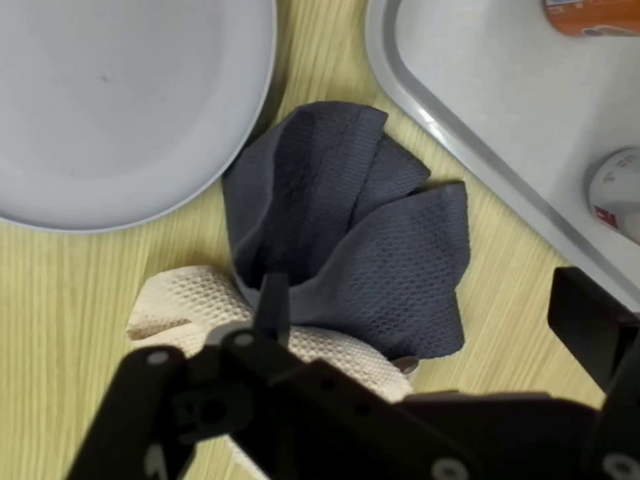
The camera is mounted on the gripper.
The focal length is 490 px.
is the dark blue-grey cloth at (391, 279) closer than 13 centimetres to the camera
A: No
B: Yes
A: No
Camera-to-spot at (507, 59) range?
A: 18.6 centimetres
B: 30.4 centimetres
B: 30.4 centimetres
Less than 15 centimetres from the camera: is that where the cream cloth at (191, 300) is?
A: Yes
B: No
B: No
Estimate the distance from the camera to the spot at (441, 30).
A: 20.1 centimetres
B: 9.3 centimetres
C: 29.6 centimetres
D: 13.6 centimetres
C: 29.6 centimetres
